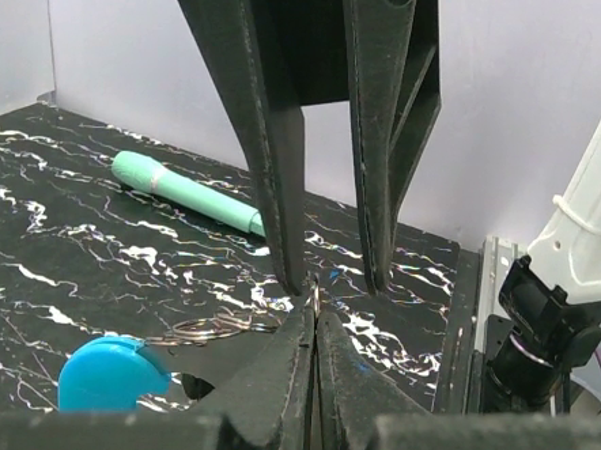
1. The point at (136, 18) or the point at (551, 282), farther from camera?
point at (136, 18)
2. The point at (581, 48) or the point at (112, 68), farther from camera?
point at (112, 68)
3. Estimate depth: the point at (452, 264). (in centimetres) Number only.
70.9
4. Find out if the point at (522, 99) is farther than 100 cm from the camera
No.
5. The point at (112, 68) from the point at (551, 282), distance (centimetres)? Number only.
72.2
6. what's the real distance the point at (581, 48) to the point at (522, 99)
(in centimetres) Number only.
8.6
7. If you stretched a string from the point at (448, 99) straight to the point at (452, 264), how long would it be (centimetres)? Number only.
21.8
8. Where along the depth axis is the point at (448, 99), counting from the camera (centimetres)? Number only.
70.4
